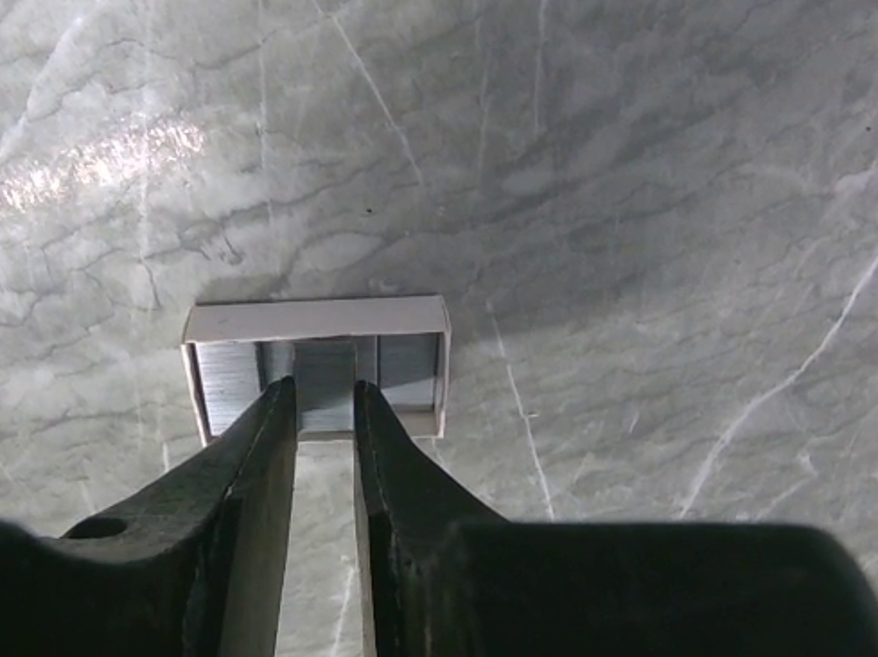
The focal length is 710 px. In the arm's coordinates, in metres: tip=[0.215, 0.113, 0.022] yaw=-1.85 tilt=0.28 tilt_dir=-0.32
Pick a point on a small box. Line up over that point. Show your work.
Small box: at (331, 341)
Going straight down, the gripper lands at: (322, 391)
Gap right in the image ≈ 0.002 m
Gap up in the image ≈ 0.011 m
Image right, in the arm's axes = (cos(yaw), sin(yaw)) = (cos(-1.85), sin(-1.85)) = (-0.276, -0.961)
Image up, in the arm's axes = (-sin(yaw), cos(yaw)) = (0.961, -0.276)
Move = gap right × image right + gap up × image up = 0.002 × (-0.276, -0.961) + 0.011 × (0.961, -0.276) = (0.010, -0.005) m
Target = tip + move = (0.215, 0.113) + (0.010, -0.005) = (0.225, 0.108) m
Distance to move = √(0.010² + (-0.005)²) = 0.011 m
Lined up before the move (within 0.02 m)? 0.011 < 0.02, so yes
